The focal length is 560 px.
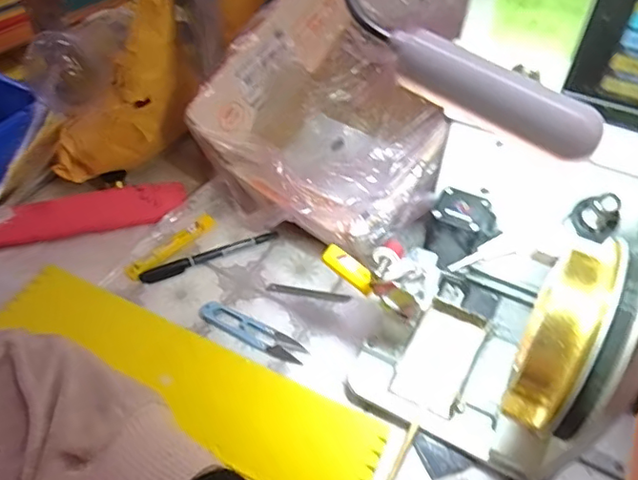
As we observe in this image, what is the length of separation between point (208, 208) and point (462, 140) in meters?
0.276

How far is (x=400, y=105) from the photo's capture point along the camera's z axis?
55.1 centimetres

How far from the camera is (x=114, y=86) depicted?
52.9cm

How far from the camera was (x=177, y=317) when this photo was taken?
1.652 feet

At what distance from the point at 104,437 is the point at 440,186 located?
32.6cm

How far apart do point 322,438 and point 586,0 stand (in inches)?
13.13

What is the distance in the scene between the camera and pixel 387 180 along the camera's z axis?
0.491 m

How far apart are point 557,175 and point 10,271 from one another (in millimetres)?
505

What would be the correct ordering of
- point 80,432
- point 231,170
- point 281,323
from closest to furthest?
point 80,432 < point 281,323 < point 231,170

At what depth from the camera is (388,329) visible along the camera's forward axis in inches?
17.99

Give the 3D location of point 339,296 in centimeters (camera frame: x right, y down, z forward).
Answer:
(1.9, 5.2, 52.2)

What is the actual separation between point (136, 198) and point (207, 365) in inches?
8.62

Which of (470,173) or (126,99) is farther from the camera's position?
(126,99)

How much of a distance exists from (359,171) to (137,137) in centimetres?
23.1

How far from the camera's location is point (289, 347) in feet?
1.597

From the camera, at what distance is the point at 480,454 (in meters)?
0.415

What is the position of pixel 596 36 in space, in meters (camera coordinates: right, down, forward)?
(0.155, -0.114, 0.314)

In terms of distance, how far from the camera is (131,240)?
56.5cm

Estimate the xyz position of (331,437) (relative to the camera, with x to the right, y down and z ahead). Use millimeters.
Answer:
(9, 146, 419)

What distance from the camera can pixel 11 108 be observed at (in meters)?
0.606

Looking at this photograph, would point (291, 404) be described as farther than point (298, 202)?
No

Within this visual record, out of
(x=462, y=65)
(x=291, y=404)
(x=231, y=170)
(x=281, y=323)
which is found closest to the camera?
(x=462, y=65)

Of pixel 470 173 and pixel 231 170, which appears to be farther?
pixel 231 170
